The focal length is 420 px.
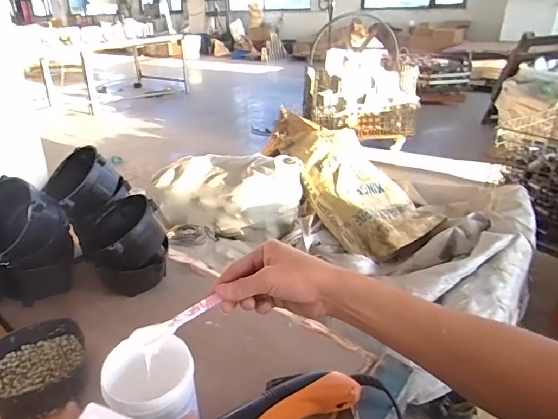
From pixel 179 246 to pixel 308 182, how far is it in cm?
62.1

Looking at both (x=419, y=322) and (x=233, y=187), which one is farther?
(x=233, y=187)

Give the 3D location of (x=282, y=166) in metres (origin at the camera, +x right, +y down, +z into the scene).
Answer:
(0.007, -0.181, 1.762)

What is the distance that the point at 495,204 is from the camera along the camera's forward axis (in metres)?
1.947

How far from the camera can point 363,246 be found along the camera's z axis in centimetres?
172.5

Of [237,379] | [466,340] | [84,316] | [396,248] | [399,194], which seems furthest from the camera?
[399,194]

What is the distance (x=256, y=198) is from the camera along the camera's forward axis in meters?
1.752

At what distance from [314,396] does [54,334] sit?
0.366 metres

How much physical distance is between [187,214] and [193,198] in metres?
0.079

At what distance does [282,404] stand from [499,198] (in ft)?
5.927

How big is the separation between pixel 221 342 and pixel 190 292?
0.134 m

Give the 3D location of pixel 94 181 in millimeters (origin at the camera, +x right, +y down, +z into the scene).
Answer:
(-321, -49, 688)

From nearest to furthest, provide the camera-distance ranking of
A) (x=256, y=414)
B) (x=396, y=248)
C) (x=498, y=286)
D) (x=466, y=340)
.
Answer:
(x=466, y=340) → (x=256, y=414) → (x=498, y=286) → (x=396, y=248)

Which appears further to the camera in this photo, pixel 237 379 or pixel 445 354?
pixel 237 379

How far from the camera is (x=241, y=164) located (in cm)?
196.4

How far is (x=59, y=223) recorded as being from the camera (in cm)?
62.1

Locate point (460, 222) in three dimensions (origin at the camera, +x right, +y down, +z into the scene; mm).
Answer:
(689, 47, 1692)

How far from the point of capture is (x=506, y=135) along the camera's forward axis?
7.403ft

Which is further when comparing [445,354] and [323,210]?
[323,210]

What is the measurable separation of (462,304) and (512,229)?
373 millimetres

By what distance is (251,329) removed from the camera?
63.8 cm

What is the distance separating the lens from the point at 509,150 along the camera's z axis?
229.3 cm

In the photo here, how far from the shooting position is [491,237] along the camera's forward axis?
1.565 meters
